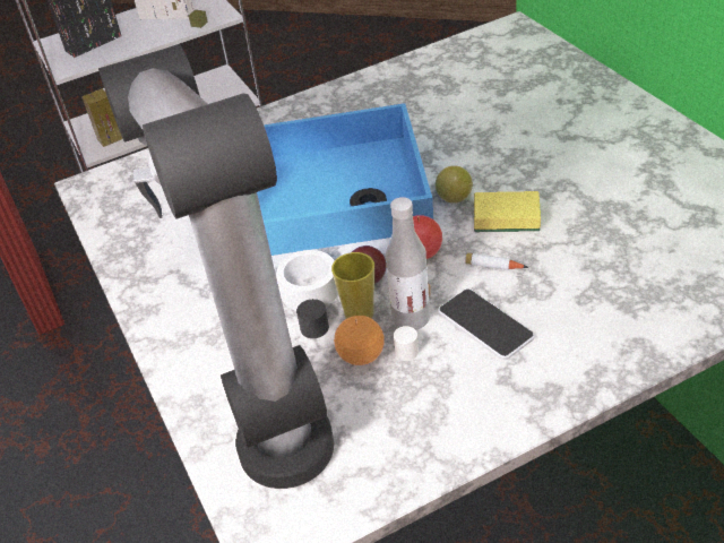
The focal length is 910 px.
the point at (x=694, y=513) or the cylinder at (x=406, y=343) in front	the cylinder at (x=406, y=343)
the marker at (x=492, y=261) distance from the sponge at (x=507, y=212)	0.1 metres
distance from camera to the marker at (x=492, y=261)	1.5 metres
more distant: the point at (x=309, y=517) or the point at (x=182, y=248)	the point at (x=182, y=248)
viewer distance to the ball at (x=454, y=183)	1.6 metres
est. distance the point at (x=358, y=137) to the ball at (x=454, y=183)	0.3 metres
the sponge at (x=507, y=212) depth from viewpoint	1.6 metres
the point at (x=348, y=201) depth from viewpoint	1.7 metres
